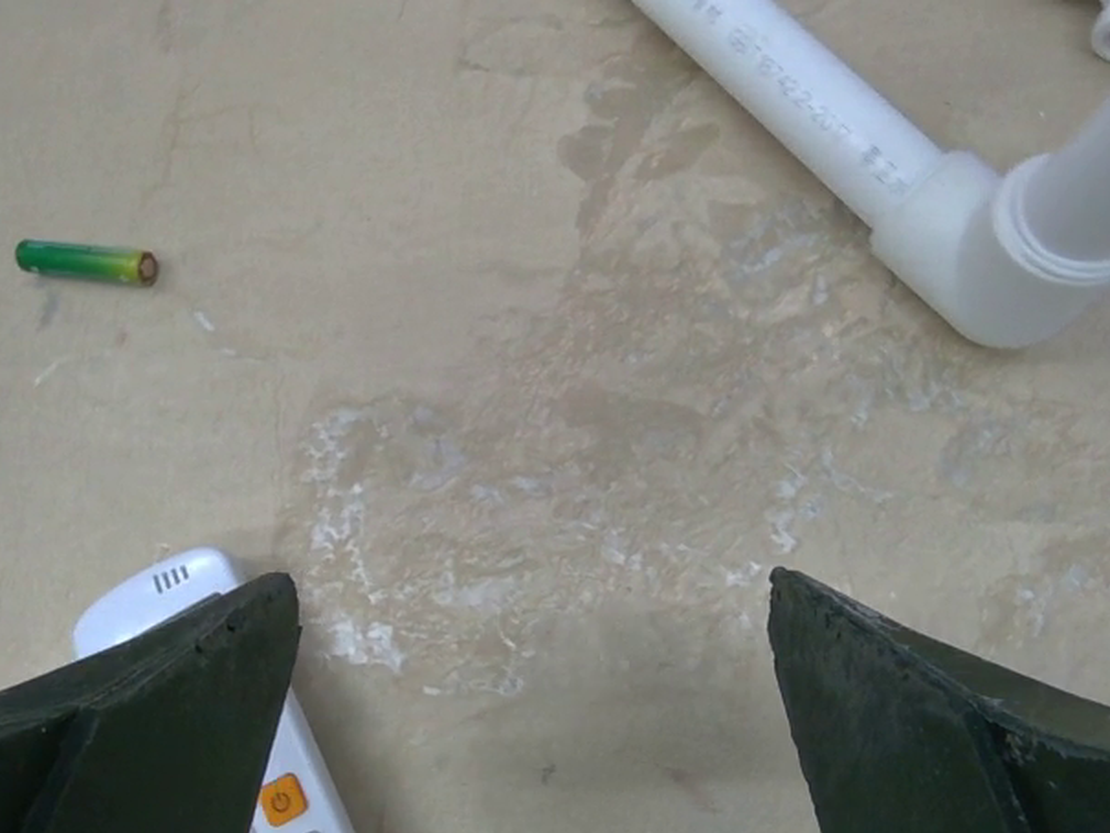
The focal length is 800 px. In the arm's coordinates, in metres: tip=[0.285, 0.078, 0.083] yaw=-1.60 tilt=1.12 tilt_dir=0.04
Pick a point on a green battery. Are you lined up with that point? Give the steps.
Green battery: pixel (48, 257)
Where the gripper would land, going straight down: (565, 623)
Error right in the image ≈ -0.160 m
Error up in the image ≈ 0.112 m
Image right, in the arm's axes = (cos(yaw), sin(yaw)) = (cos(-1.60), sin(-1.60)) = (-0.029, -1.000)
Image up, in the arm's axes = (-sin(yaw), cos(yaw)) = (1.000, -0.029)
Move = error right × image right + error up × image up = -0.160 × (-0.029, -1.000) + 0.112 × (1.000, -0.029) = (0.117, 0.157) m
New position = tip + move = (0.285, 0.078) + (0.117, 0.157) = (0.402, 0.235) m
Distance to move = √(0.117² + 0.157²) = 0.196 m
Lined up (within 0.02 m)? 0.196 ≥ 0.02, so no
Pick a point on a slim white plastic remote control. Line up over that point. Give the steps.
Slim white plastic remote control: pixel (296, 806)
Where the gripper would land, going straight down: (565, 623)
Error right in the image ≈ -0.062 m
Error up in the image ≈ -0.043 m
Image right, in the arm's axes = (cos(yaw), sin(yaw)) = (cos(-1.60), sin(-1.60)) = (-0.029, -1.000)
Image up, in the arm's axes = (-sin(yaw), cos(yaw)) = (1.000, -0.029)
Move = error right × image right + error up × image up = -0.062 × (-0.029, -1.000) + (-0.043) × (1.000, -0.029) = (-0.041, 0.063) m
New position = tip + move = (0.285, 0.078) + (-0.041, 0.063) = (0.244, 0.141) m
Distance to move = √((-0.041)² + 0.063²) = 0.075 m
Lined up already (within 0.02 m)? 0.075 ≥ 0.02, so no
